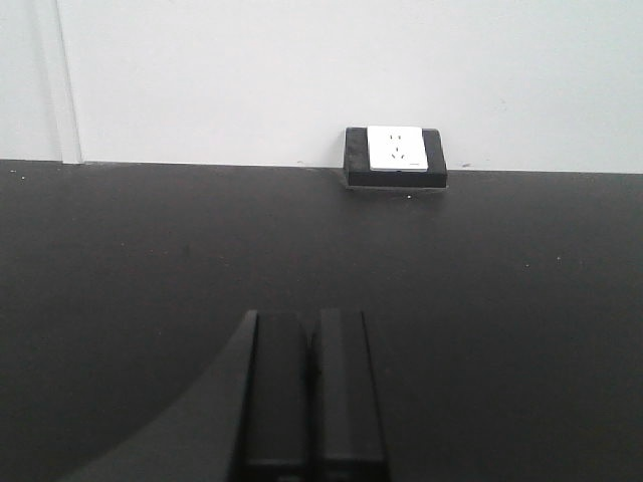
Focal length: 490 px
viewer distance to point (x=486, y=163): 830mm
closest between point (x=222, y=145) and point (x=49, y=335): point (x=49, y=335)
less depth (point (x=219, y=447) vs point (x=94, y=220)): point (x=219, y=447)
